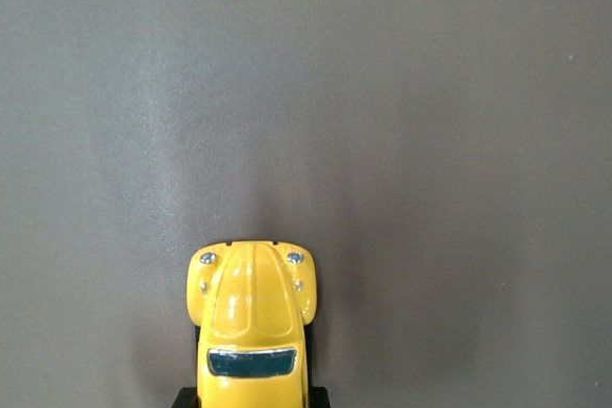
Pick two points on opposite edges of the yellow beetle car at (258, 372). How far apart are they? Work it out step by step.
True span ≈ 3.7 cm
Edge pixels: (197, 372), (307, 372)
Span in the image = 307 - 197 = 110 px
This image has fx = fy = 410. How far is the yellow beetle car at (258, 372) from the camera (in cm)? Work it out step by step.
Depth = focal length × true span / span in the image = 410 × 3.7 / 110 = 13.8 cm
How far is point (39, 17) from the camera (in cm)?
14.7
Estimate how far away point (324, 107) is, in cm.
15.5
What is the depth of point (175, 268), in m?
0.162
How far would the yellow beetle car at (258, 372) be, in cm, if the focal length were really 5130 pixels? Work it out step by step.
Depth = focal length × true span / span in the image = 5130 × 3.7 / 110 = 172.6 cm
